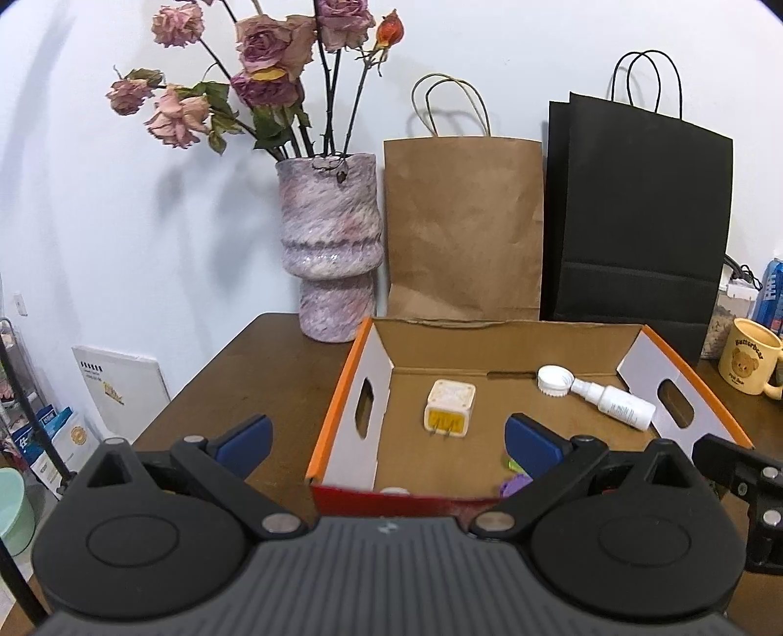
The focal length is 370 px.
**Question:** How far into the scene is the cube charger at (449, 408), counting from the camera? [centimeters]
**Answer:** 31.6 cm.

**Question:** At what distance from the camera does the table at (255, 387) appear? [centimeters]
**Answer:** 40.6 cm.

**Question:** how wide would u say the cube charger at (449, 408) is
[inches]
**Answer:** 1.6 in.

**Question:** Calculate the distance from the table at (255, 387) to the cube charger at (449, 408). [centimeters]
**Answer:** 22.8 cm.

